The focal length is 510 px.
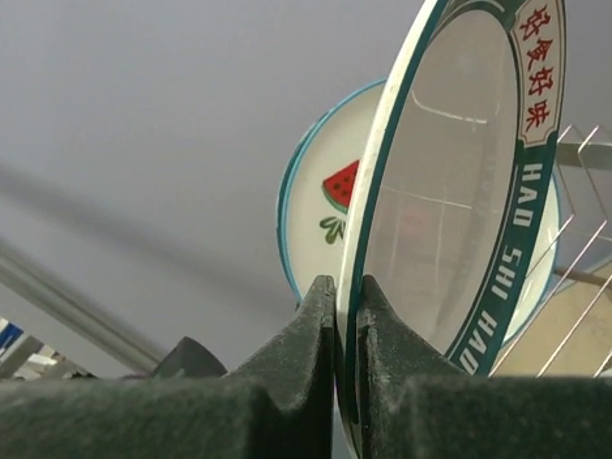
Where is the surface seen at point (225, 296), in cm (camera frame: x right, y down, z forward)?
(-12.4, 10.4, 81.1)

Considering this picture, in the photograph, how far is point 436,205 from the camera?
0.19 m

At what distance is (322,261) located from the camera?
0.34m

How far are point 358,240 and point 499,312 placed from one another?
0.473 ft

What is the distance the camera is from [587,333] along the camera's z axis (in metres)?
0.67

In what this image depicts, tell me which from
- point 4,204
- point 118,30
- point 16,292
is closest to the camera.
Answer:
point 118,30

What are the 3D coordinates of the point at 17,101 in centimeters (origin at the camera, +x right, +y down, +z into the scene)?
(-35.4, -15.9, 65.8)

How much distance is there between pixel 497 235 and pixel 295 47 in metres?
0.46

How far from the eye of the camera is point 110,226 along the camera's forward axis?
2.463ft

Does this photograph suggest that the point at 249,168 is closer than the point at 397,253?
No

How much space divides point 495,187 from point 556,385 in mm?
201

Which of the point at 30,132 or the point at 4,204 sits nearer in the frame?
the point at 30,132

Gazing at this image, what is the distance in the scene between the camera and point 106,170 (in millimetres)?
704

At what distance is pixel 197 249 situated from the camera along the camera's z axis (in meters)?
0.77

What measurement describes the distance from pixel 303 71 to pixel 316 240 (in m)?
0.35

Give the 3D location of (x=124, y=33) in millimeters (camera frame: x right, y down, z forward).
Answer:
(-210, -229, 611)

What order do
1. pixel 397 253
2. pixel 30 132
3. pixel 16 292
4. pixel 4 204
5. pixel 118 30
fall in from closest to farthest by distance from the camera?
pixel 397 253 → pixel 118 30 → pixel 30 132 → pixel 4 204 → pixel 16 292

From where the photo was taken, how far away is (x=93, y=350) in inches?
34.16

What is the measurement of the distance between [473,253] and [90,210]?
2.087ft

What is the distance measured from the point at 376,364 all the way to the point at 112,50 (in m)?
0.63

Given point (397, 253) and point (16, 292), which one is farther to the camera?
point (16, 292)

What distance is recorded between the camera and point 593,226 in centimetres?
72.6

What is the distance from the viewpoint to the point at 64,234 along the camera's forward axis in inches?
29.88
